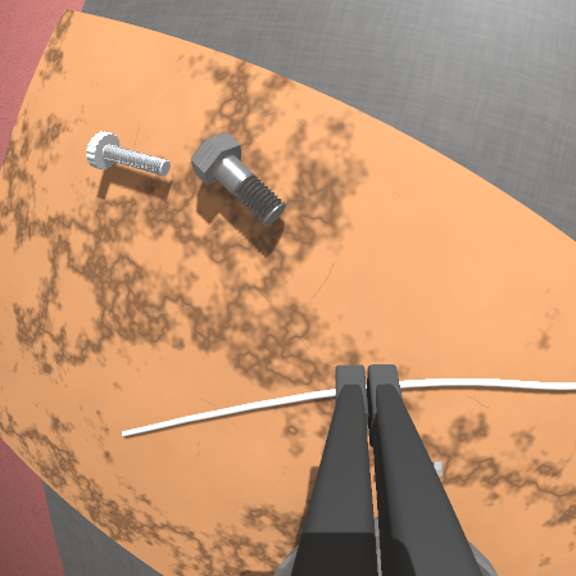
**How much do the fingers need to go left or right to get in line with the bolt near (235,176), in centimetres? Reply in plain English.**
6.2 cm left, approximately.

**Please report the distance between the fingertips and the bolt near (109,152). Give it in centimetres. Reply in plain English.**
20.2 cm, roughly.

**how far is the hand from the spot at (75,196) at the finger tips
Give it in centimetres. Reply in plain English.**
Around 24.0 cm to the spot at (75,196).

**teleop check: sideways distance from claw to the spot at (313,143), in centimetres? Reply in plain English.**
Best guess: 2.3 cm left.

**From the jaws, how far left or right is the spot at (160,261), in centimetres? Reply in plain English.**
Around 11.8 cm left.

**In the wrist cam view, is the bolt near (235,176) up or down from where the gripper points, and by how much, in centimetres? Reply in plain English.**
Should be 5.6 cm up.

